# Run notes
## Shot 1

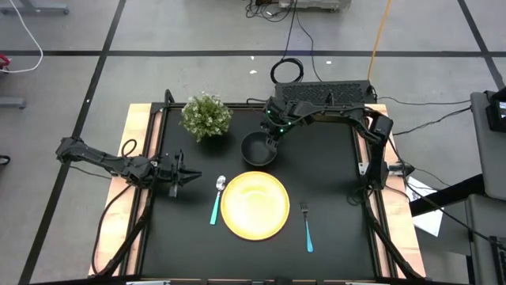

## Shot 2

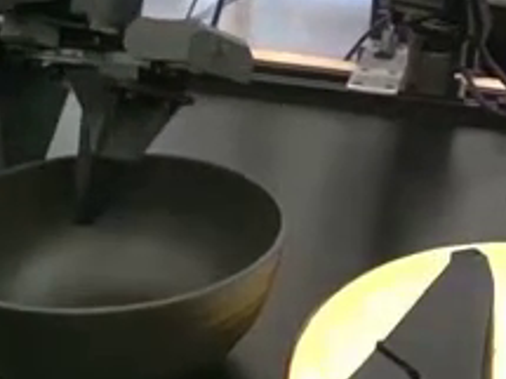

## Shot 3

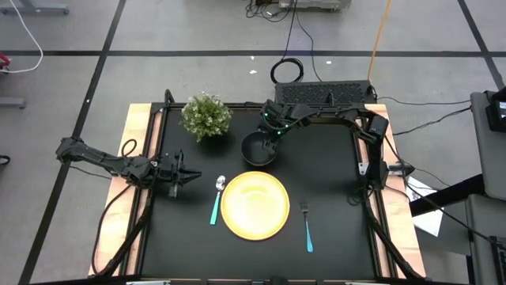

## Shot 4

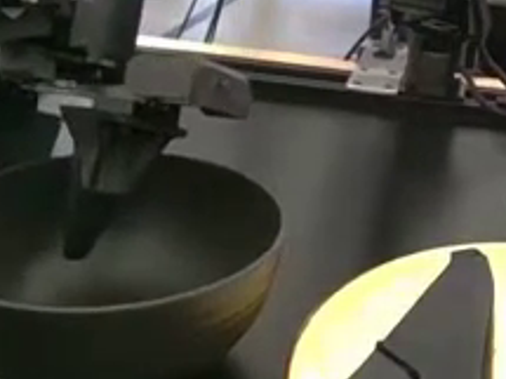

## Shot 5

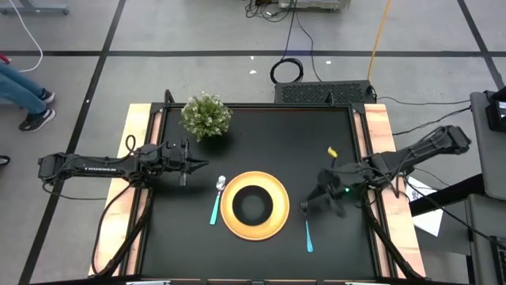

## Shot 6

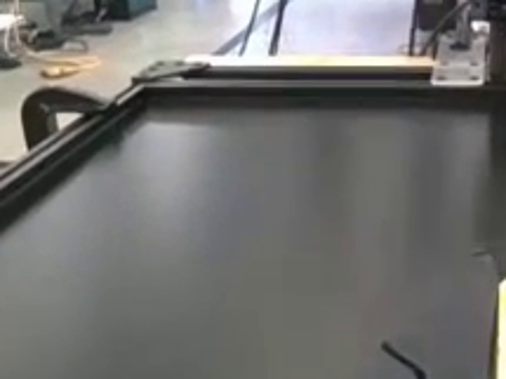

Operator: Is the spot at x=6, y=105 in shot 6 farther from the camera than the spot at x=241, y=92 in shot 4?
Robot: Yes.
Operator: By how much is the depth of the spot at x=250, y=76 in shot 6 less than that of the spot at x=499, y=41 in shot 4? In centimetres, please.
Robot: 23.9cm.
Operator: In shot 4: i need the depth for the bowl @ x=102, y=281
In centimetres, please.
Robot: 42.1cm.
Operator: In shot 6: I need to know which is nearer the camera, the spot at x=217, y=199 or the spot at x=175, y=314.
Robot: The spot at x=175, y=314.
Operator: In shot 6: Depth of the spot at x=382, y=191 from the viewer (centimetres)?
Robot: 54.5cm.
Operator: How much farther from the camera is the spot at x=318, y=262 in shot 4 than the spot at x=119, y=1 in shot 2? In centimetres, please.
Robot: 8.3cm.
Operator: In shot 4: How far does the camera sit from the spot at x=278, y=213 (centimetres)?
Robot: 36.8cm.
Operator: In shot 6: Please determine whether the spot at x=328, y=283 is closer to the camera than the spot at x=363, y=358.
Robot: No.
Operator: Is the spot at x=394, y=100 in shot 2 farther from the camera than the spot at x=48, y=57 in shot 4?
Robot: Yes.
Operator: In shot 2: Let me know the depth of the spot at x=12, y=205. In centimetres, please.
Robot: 40.5cm.
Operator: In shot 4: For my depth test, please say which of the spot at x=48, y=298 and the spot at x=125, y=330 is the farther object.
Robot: The spot at x=48, y=298.
